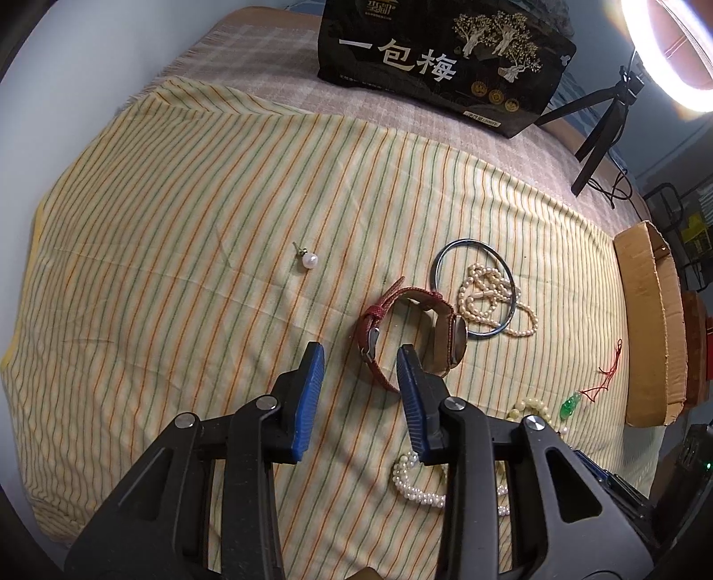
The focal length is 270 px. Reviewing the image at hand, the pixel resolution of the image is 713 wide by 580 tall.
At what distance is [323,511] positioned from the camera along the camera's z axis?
0.12m

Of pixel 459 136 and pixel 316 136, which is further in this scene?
pixel 459 136

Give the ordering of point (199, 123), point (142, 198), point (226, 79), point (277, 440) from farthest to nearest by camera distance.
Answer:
point (226, 79) → point (199, 123) → point (142, 198) → point (277, 440)

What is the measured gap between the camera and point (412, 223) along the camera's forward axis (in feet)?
0.60

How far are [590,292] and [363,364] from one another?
25.0 cm

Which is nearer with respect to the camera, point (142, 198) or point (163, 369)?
point (163, 369)

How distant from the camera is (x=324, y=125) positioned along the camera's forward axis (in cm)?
18.9

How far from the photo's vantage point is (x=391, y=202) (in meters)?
0.18

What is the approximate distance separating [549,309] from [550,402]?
78 mm

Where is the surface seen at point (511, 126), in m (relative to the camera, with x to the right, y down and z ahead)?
(0.171, -0.174, 0.235)

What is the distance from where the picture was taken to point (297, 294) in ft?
0.50

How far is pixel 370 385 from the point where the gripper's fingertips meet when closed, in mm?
29

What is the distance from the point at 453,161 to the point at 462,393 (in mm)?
182

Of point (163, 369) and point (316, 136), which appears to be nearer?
point (163, 369)

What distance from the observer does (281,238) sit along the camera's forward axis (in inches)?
6.23

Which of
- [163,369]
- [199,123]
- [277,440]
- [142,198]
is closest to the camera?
[277,440]

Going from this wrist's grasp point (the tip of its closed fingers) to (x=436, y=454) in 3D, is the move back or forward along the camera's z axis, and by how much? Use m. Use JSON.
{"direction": "back", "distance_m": 0.071}

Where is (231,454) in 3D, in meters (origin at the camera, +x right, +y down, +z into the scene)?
(-0.029, 0.039, 0.049)

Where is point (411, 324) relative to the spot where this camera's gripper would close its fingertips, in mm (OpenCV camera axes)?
(33, -10, 31)

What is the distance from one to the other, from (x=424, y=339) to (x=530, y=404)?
0.10 m

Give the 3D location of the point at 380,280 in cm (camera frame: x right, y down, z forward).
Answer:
(1.4, -0.1, 16.5)

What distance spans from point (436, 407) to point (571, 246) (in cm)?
25.6

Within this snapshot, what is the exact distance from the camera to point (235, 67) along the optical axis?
20.5cm

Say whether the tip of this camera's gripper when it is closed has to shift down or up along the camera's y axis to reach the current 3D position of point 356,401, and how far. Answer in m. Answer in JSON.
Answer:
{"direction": "down", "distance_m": 0.031}

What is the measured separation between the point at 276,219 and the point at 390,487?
178 mm

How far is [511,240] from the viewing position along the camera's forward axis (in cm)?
20.1

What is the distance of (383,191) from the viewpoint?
0.18m
